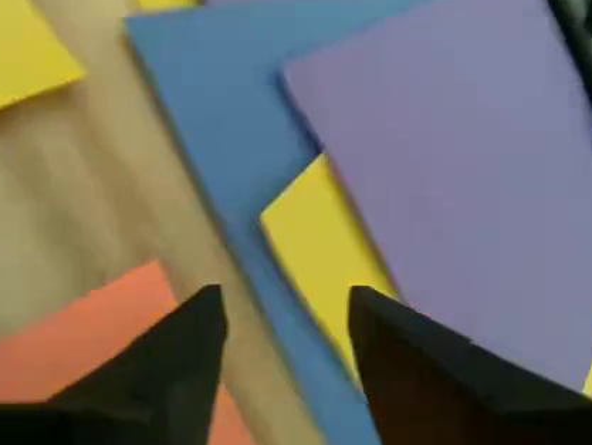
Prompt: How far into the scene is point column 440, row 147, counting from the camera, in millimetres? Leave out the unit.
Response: 243

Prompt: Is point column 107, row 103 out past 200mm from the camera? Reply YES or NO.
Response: NO

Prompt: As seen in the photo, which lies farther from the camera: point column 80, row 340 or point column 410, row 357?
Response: point column 80, row 340

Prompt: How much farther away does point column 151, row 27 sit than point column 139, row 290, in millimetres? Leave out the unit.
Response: 27

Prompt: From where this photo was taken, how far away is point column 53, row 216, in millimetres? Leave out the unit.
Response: 114

